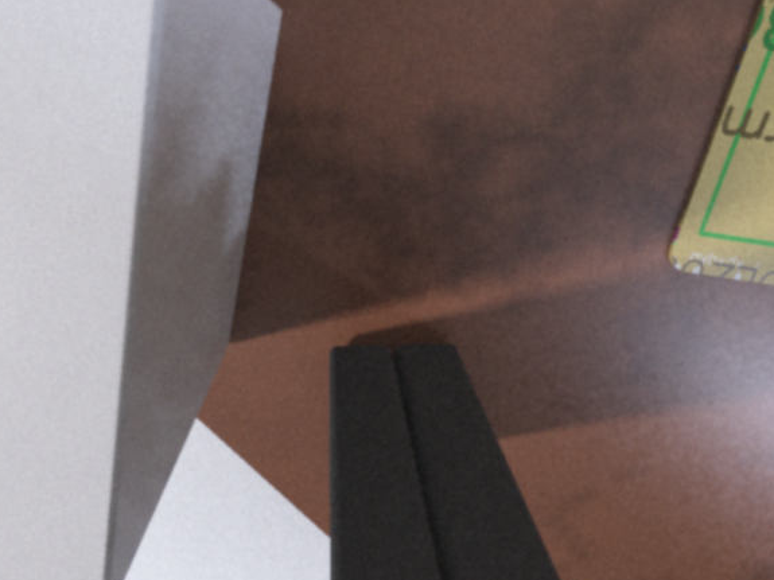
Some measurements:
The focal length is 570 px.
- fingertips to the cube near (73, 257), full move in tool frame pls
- Left: 2.7 cm / up: 4.3 cm / back: 5.1 cm
